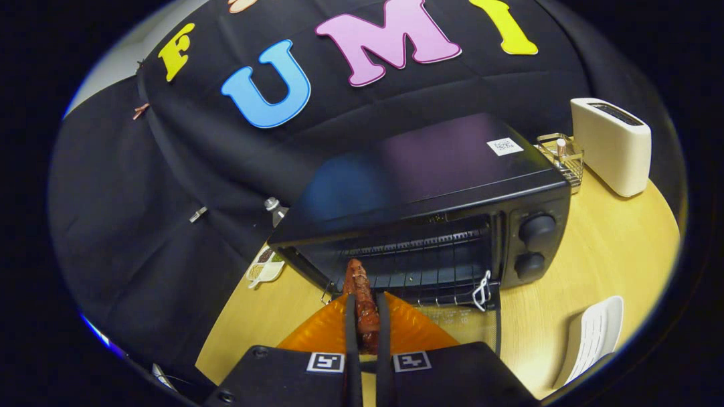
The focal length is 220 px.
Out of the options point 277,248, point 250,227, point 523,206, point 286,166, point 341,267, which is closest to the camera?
point 523,206

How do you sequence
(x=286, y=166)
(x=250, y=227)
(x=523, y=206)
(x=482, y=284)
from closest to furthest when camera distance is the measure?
1. (x=523, y=206)
2. (x=482, y=284)
3. (x=286, y=166)
4. (x=250, y=227)

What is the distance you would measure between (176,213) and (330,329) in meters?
0.995

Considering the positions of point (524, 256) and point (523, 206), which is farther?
point (524, 256)

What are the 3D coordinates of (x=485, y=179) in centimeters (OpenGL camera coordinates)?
(10.3, 2.4, -16.2)

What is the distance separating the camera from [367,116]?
59.0 cm

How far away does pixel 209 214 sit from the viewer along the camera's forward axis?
2.593ft

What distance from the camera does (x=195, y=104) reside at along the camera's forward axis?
0.600 meters

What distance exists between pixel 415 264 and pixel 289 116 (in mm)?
608

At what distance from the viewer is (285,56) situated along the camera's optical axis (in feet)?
1.609

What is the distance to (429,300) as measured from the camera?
9.44 inches

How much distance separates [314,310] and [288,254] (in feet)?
0.581

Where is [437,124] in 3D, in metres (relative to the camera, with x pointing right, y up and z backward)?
(0.117, 0.142, -0.306)

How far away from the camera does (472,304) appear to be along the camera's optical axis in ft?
0.770

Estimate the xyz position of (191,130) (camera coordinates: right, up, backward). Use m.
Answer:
(-0.694, 0.343, -0.643)

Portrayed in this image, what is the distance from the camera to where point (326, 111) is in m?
0.599

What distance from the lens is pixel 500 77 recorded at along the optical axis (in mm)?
429

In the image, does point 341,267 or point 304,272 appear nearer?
point 304,272

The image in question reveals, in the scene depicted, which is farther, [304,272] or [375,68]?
[375,68]

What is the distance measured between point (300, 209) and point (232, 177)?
0.654 metres

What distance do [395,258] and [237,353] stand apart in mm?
439

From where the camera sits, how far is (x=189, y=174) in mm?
732

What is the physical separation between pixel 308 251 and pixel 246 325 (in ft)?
1.106
